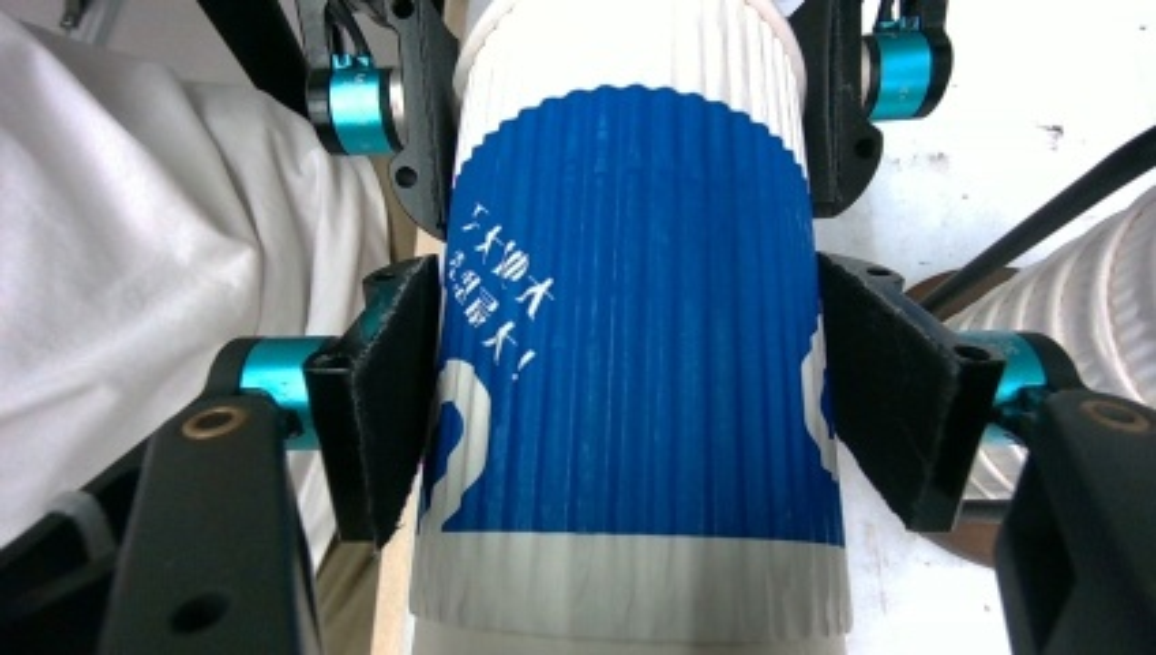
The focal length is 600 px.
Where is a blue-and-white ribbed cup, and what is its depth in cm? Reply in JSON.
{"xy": [631, 525], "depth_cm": 6.1}
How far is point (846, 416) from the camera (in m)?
0.092
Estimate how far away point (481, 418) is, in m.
0.069
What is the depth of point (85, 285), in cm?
22.9
